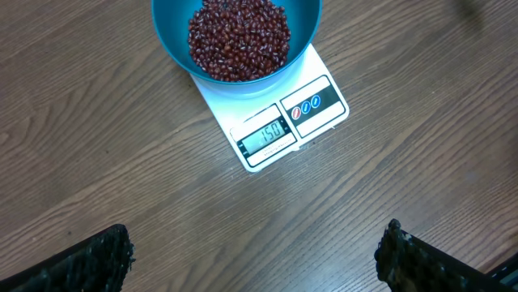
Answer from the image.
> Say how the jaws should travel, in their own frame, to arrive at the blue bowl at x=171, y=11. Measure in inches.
Left: 3.8 in; up: 3.1 in; forward: 9.8 in
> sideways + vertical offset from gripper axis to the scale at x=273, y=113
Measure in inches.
Right: 0.7 in; down: 1.4 in
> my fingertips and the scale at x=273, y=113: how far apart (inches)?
9.7 in
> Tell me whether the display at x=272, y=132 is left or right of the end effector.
Right
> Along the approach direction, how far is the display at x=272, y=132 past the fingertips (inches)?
9.3 in
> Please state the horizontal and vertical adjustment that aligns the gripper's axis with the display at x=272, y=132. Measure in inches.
Right: 0.6 in; down: 2.3 in
